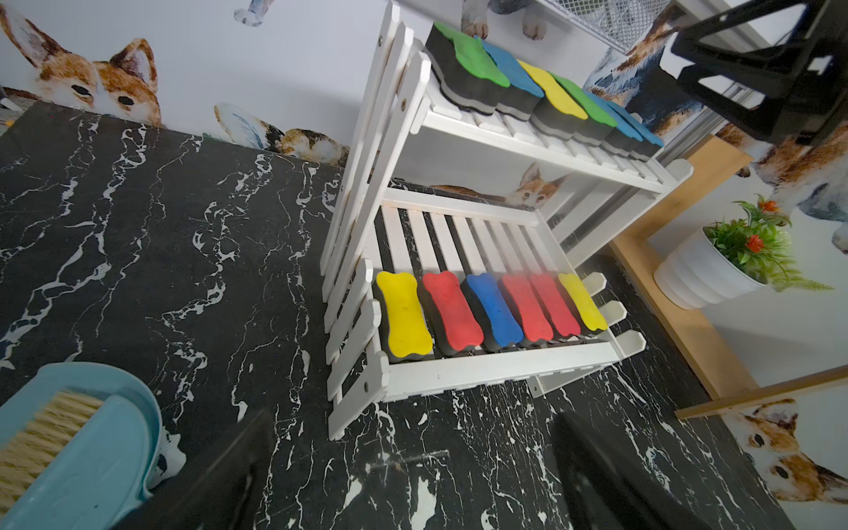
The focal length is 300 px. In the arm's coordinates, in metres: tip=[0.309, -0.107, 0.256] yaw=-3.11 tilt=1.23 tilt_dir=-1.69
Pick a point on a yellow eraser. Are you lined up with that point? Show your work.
Yellow eraser: at (593, 319)
Going straight down, the gripper lands at: (305, 498)
Offset right in the picture ≈ 0.255 m
Offset up in the picture ≈ 0.146 m
Picture right, in the arm's axes = (cos(yaw), sin(yaw)) = (cos(-3.11), sin(-3.11)) = (-1.000, -0.032)
Picture up, in the arm's axes = (-sin(yaw), cos(yaw)) = (0.032, -1.000)
Move = offset right × picture right + offset up × picture up = 0.255 × (-1.000, -0.032) + 0.146 × (0.032, -1.000) = (-0.250, -0.154) m
Target = tip + move = (0.309, -0.107) + (-0.250, -0.154) = (0.059, -0.261) m
Distance to move = √((-0.250)² + (-0.154)²) = 0.294 m
Lined up (within 0.02 m)? 0.294 ≥ 0.02, so no
